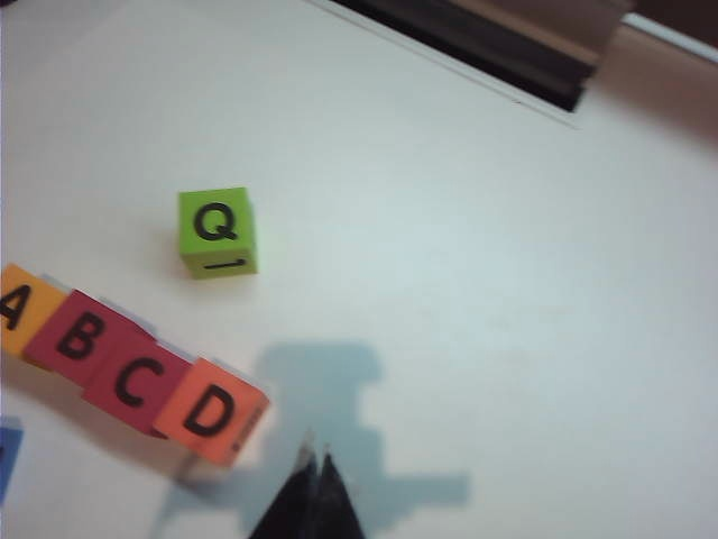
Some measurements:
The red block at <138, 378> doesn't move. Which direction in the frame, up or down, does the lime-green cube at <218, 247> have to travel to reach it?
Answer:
Down.
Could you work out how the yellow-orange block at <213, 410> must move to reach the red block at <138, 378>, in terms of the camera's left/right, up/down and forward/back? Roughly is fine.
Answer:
49 millimetres to the left, 19 millimetres up, 4 millimetres forward.
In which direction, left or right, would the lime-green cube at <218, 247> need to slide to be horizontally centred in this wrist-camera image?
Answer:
Right.
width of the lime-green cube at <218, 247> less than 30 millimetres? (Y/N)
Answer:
N.
